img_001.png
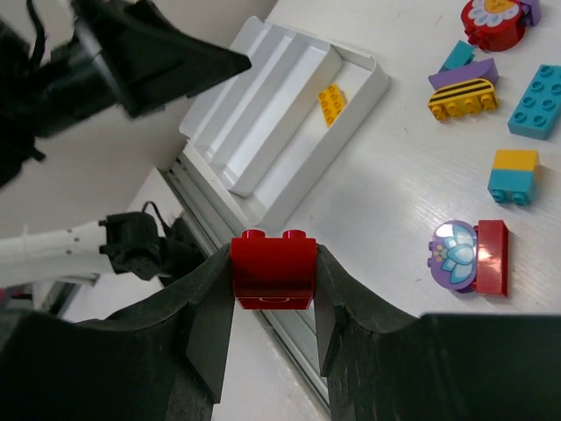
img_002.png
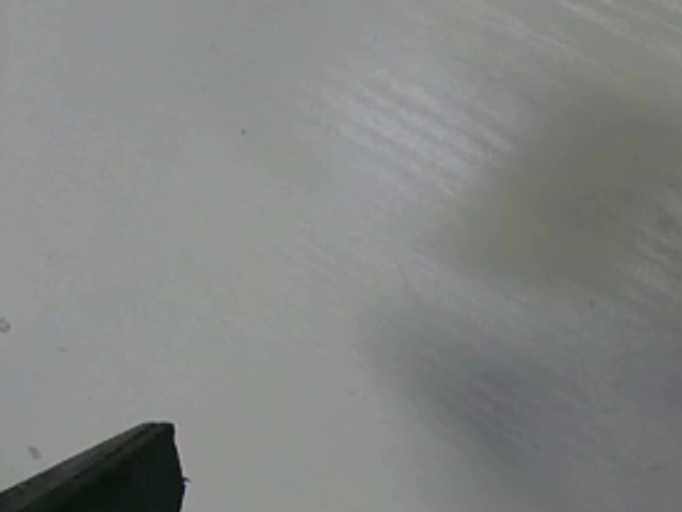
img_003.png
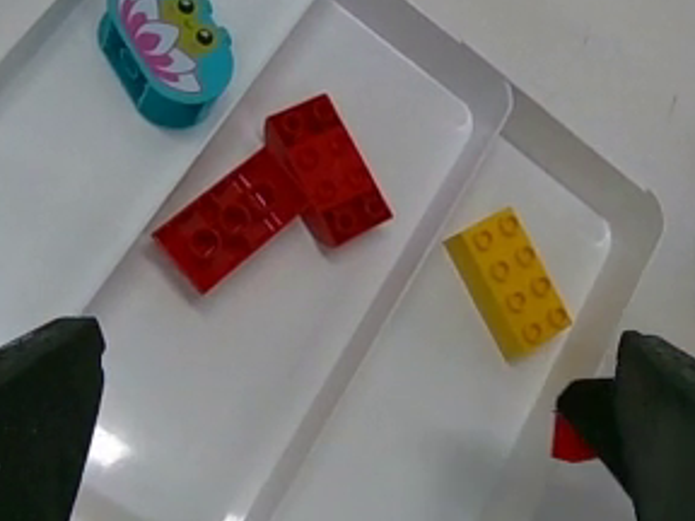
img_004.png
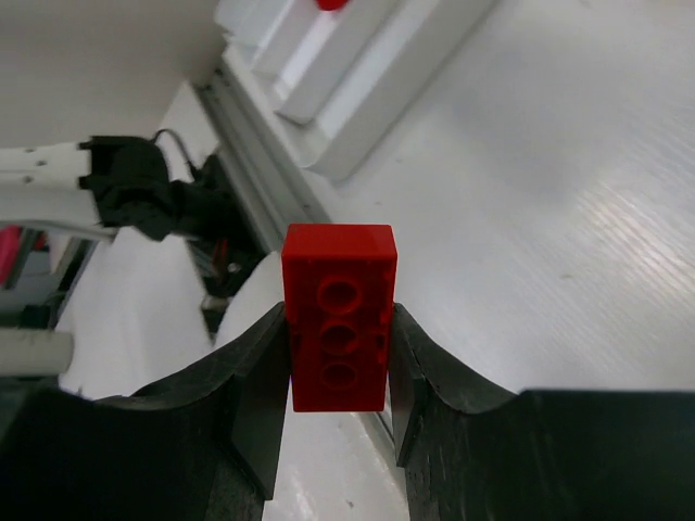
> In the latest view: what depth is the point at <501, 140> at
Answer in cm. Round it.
The camera is 29 centimetres from the point at <501, 140>.
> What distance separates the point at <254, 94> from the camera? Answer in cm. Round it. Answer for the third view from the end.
I'd say 18 centimetres.
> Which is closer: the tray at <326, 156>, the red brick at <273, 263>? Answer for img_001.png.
The red brick is in front.
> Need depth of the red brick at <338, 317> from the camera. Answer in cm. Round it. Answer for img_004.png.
About 12 centimetres.
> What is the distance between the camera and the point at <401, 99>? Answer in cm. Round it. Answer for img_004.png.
34 centimetres or so.
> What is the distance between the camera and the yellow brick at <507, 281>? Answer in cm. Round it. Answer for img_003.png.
It's roughly 43 centimetres from the lens.
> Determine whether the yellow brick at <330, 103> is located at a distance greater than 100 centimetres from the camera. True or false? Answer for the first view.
false
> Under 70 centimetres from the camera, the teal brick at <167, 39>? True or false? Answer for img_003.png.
true
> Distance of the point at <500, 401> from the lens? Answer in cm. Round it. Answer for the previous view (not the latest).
It's roughly 44 centimetres from the lens.
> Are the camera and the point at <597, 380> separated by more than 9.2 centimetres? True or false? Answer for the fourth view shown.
true
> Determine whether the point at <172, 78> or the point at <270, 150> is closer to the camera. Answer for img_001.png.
The point at <172, 78> is in front.
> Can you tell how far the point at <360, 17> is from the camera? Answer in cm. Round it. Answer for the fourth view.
Roughly 38 centimetres.
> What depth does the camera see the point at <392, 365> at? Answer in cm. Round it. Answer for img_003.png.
43 centimetres or so.
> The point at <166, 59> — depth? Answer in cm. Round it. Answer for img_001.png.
Roughly 25 centimetres from the viewpoint.
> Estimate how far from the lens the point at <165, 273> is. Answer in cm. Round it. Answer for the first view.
I'd say 54 centimetres.
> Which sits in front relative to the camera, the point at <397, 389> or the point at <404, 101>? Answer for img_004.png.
The point at <397, 389>, by the look of it.
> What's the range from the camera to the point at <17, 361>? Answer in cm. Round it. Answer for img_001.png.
I'd say 3 centimetres.
